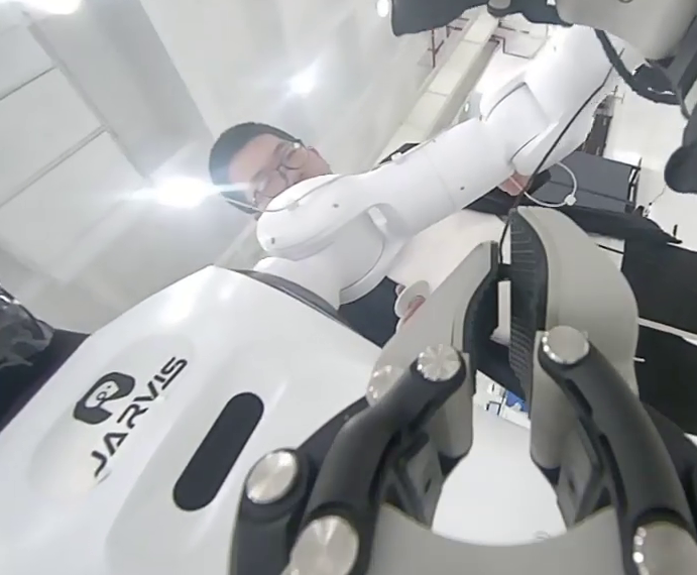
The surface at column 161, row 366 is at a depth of 14.4 in.
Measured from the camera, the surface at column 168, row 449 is 13.3 in away.
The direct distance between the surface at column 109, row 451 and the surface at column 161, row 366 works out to 2.1 in.
